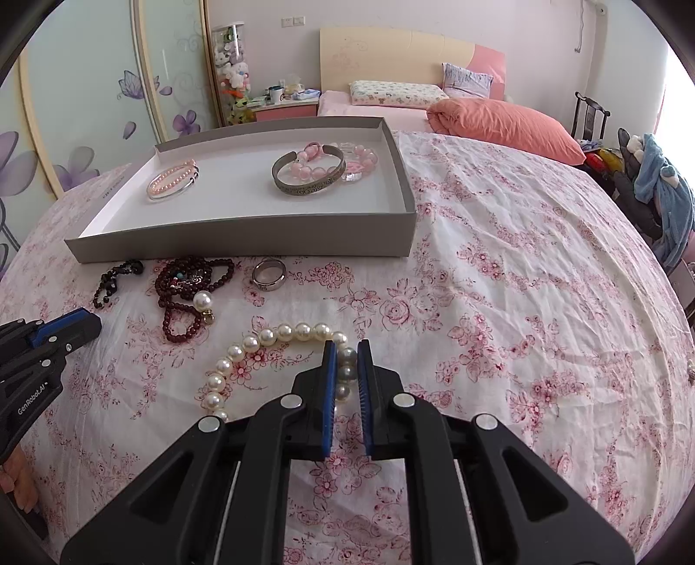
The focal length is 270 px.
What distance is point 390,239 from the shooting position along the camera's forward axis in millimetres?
157

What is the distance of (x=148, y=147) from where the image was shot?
1.040 metres

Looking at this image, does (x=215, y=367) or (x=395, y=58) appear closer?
(x=215, y=367)

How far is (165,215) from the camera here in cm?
21.0

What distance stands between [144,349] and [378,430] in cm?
14.5

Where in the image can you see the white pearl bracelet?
(265,337)

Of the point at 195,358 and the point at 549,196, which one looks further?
the point at 549,196

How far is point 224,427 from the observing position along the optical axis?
0.202 feet

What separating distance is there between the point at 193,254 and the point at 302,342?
0.104 metres

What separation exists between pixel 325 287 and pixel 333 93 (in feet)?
6.422

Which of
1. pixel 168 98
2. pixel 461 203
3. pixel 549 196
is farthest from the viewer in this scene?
pixel 168 98

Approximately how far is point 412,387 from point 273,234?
0.114 meters

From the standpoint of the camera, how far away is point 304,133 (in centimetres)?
28.5

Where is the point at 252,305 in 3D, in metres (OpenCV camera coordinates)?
(-0.055, 0.014, 0.147)

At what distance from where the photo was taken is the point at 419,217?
19.5 centimetres

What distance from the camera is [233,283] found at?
15.8 cm

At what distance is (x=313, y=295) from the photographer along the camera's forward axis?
15.2 cm

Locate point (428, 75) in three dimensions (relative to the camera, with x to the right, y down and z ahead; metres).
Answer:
(0.616, -1.563, 1.519)
